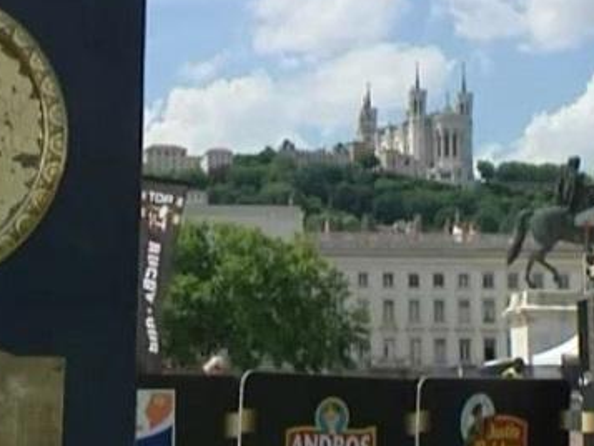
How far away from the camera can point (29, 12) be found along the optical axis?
576 cm

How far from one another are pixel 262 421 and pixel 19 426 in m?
8.15

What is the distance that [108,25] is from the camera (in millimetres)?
5745

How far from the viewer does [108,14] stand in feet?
18.9

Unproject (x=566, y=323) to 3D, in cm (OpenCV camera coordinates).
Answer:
(854, 320, 5190)

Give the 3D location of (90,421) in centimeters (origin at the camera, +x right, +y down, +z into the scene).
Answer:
(-74, 71, 569)

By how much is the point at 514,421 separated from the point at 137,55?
11187 millimetres

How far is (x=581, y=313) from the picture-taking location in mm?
27292

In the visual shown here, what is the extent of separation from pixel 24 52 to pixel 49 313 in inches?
37.3

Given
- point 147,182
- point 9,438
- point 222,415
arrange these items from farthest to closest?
point 147,182 → point 222,415 → point 9,438

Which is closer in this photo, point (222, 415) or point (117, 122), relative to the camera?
point (117, 122)

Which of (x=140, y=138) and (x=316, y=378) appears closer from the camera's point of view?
(x=140, y=138)

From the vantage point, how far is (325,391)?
562 inches

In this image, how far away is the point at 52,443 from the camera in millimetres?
5676

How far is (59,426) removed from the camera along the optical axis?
18.6 ft

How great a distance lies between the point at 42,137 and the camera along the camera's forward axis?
5744mm

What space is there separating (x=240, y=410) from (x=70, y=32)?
820cm

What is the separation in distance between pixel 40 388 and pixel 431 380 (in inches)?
390

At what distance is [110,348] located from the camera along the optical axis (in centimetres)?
571

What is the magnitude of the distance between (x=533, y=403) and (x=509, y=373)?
7.62 meters

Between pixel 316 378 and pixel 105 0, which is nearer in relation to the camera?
pixel 105 0

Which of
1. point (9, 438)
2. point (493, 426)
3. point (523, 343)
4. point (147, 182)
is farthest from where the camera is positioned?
point (523, 343)

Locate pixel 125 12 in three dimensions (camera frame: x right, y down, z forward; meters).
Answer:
(-0.62, -0.76, 5.75)
